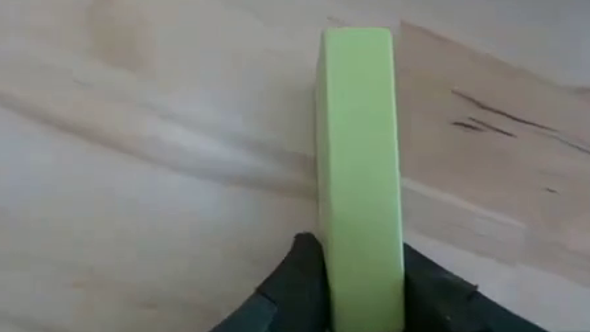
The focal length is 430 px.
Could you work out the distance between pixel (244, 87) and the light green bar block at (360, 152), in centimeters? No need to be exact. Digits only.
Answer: 4
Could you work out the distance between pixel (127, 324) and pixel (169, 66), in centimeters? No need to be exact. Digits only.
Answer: 7
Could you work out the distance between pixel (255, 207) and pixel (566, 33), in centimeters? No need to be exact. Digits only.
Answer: 10
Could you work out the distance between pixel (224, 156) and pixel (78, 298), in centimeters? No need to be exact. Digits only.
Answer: 5
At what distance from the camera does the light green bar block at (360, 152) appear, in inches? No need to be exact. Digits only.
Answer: 3
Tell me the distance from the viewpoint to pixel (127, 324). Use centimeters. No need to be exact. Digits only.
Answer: 10
